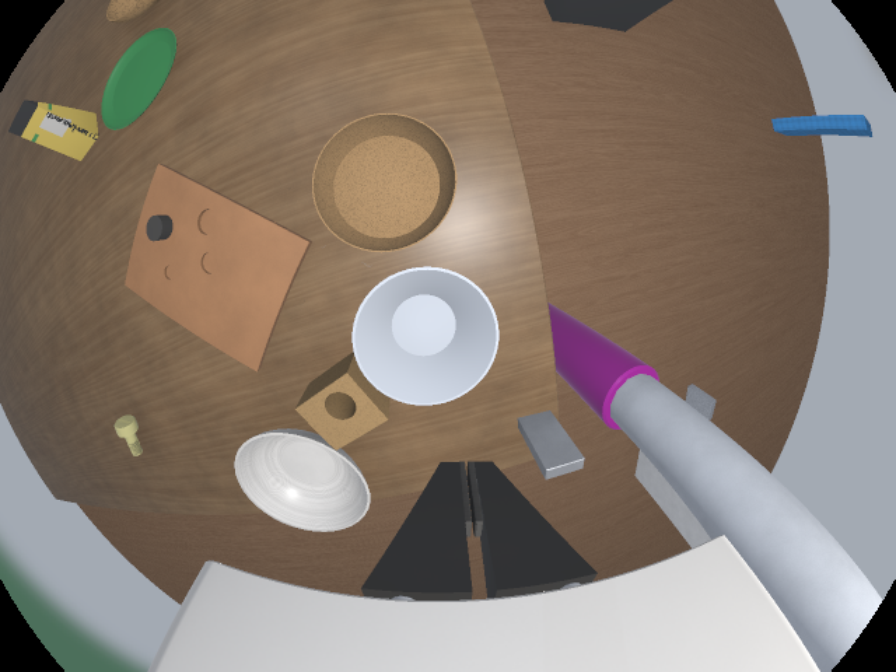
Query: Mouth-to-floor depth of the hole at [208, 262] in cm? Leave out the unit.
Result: 0.4
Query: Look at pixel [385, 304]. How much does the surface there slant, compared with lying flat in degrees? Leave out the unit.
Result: 56
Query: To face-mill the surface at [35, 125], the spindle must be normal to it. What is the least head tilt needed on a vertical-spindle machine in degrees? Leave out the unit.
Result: 71
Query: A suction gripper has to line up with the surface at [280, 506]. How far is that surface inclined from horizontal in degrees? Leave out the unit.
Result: 61
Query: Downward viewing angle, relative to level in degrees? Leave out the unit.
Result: 69
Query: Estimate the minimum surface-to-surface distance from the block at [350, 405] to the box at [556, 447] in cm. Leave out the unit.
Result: 14.1
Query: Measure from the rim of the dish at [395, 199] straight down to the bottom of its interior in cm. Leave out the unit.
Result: 3.1
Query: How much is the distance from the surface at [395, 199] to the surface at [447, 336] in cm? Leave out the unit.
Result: 12.9
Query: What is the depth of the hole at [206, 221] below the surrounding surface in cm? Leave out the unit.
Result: 0.5
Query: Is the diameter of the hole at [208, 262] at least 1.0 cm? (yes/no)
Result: yes
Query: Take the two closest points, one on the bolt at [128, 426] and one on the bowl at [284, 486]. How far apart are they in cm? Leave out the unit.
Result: 19.5
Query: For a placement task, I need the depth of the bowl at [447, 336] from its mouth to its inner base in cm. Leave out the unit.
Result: 3.9
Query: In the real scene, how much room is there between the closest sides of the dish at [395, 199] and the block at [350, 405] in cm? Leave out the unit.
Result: 9.5
